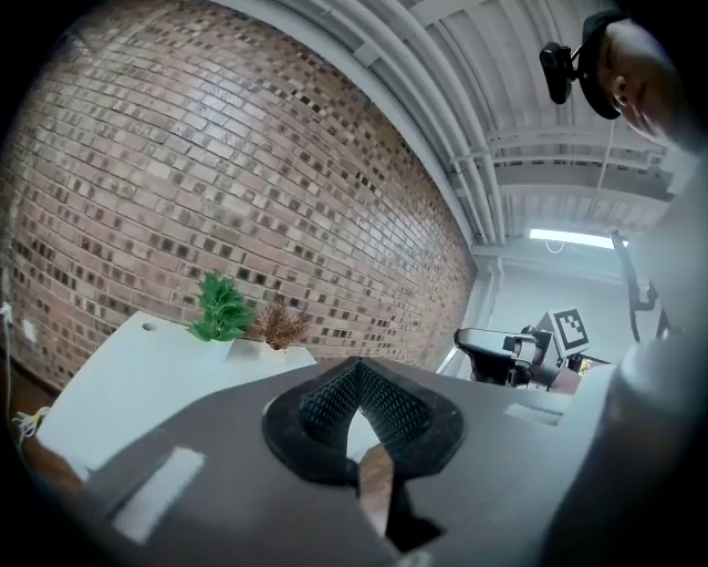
The range offset of the spot at pixel (x=497, y=238) beyond the spot at pixel (x=256, y=248) is 143 cm.
The z-distance from the camera to the spot at pixel (x=324, y=224) is 81 cm.
Seen from the camera, the spot at pixel (x=261, y=371) lies at a depth of 51 cm.
Measured from the camera, the closer of the spot at pixel (x=304, y=227) and the spot at pixel (x=478, y=250) is the spot at pixel (x=304, y=227).
The real-world distance between the spot at pixel (x=337, y=148) and the spot at pixel (x=478, y=250) is approximately 261 cm.
The spot at pixel (x=337, y=148) appears at a camera distance of 76 cm.
